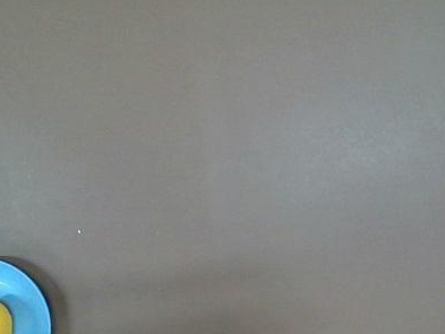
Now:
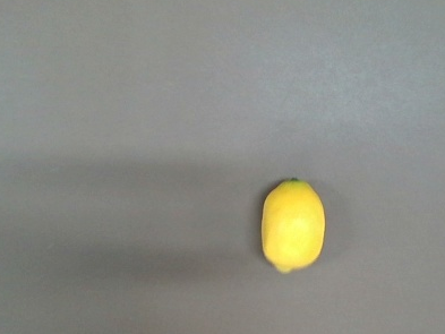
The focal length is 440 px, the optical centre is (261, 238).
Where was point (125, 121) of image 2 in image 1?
[205, 192]
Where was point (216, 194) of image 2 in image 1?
[275, 231]
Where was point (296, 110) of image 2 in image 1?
[320, 163]
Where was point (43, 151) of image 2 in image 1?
[151, 221]
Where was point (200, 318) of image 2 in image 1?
[277, 326]
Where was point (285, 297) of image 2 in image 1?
[337, 299]
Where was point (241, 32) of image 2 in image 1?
[275, 120]
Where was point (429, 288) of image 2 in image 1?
[444, 274]
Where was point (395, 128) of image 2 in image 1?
[392, 163]
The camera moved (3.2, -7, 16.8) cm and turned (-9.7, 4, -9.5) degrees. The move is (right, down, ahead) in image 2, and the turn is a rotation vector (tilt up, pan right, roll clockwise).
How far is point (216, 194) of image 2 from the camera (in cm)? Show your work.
Same point in image 1: (275, 231)
Lens distortion: small
With the camera's turn undone = (275, 231) rotated by (9.7, -4, 9.5) degrees = (252, 156)
Shift in y = 156 - 194 = -38 px
Pixels from centre = 156 - 238 = -82 px
Depth = (focal length * move down - pixels from centre * move ahead) / shift = (440 * (-7) - (-82) * 16.8) / (-38) = (-3080 - (-1377.6)) / (-38) = -1702.4 / (-38) = 44.8 cm
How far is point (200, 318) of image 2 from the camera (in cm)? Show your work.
Same point in image 1: (277, 326)
Lens distortion: small
With the camera's turn undone = (277, 326) rotated by (9.7, -4, 9.5) degrees = (238, 250)
Shift in y = 250 - 318 = -68 px
Pixels from centre = 250 - 238 = 12 px
Depth = (focal length * move down - pixels from centre * move ahead) / shift = (440 * (-7) - 12 * 16.8) / (-68) = (-3080 - 201.6) / (-68) = -3281.6 / (-68) = 48.3 cm
